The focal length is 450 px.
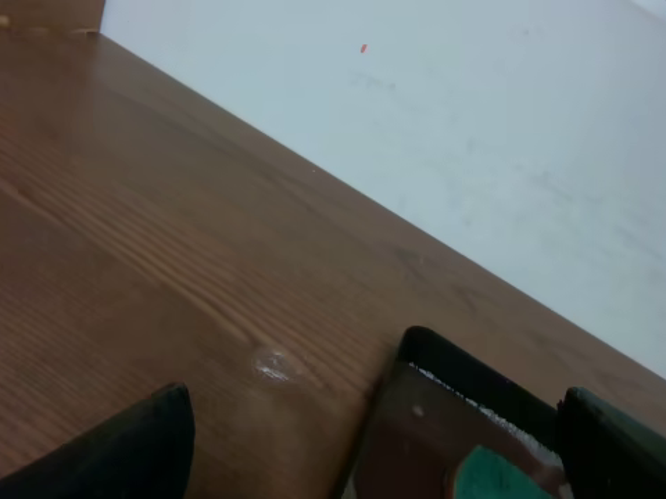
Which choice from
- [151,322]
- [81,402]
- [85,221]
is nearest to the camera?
[81,402]

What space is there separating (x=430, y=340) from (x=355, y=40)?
37.0cm

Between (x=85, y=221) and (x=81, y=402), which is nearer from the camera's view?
(x=81, y=402)

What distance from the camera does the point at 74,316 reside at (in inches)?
11.40

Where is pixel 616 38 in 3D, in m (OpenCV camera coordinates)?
(0.307, -0.230, 0.457)

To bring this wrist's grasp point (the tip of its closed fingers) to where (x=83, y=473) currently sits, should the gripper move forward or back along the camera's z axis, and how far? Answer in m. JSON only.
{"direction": "back", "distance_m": 0.030}

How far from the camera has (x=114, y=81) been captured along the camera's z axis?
570 millimetres

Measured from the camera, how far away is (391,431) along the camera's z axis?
1.015 ft

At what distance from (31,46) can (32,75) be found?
8.1 cm

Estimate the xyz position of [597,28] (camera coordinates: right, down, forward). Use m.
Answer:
(0.286, -0.240, 0.459)

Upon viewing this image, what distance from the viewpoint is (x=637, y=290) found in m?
0.556

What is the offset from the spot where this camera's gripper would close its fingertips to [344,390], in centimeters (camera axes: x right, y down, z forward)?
(0.1, 6.9, 23.6)

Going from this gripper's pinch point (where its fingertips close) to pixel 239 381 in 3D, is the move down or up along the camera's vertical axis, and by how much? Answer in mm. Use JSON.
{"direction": "down", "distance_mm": 53}

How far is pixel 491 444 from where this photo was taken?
339 millimetres

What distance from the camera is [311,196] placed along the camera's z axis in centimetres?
55.3

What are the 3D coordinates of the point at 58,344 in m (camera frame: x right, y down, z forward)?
(-0.156, 0.054, 0.271)

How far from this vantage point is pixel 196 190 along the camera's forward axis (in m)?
0.456

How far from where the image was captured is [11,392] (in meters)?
0.240

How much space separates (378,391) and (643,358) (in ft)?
1.581

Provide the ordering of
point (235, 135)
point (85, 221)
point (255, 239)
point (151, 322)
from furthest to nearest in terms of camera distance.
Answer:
point (235, 135), point (255, 239), point (85, 221), point (151, 322)

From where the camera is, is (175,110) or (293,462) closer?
(293,462)

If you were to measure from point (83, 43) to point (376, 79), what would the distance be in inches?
15.30

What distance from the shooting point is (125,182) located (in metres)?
0.420

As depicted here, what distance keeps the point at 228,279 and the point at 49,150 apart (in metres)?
0.197

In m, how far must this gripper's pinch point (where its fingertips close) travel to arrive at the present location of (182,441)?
0.039

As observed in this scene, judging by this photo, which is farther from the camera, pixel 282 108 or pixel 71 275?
pixel 282 108

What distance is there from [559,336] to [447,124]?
11.88 inches
